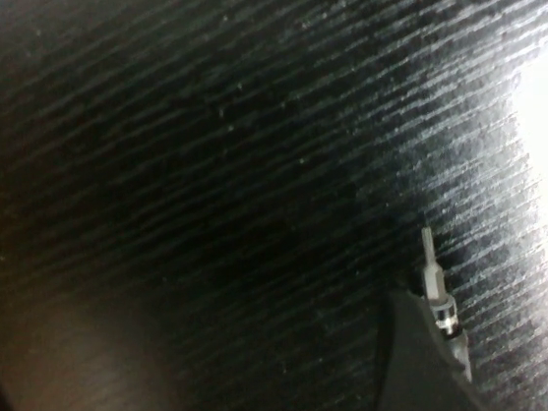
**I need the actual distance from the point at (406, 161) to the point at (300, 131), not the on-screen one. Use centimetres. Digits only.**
2.7

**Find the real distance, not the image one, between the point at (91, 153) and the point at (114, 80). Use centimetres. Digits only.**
1.7

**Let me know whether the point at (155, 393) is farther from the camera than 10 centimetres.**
Yes

